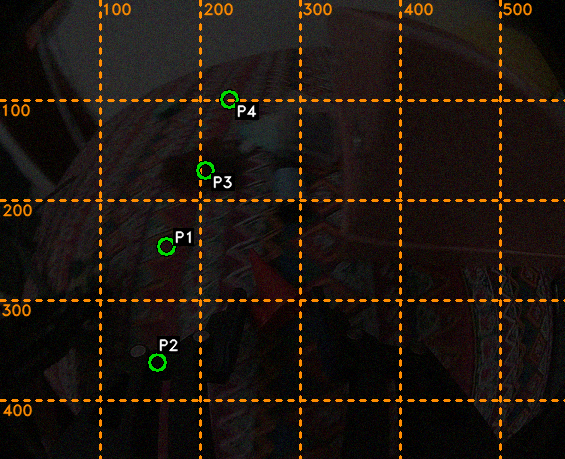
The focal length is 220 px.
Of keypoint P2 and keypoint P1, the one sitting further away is keypoint P1.
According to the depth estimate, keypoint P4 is 282mm from the camera.
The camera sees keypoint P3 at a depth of 200mm.
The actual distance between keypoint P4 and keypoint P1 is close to 249mm.
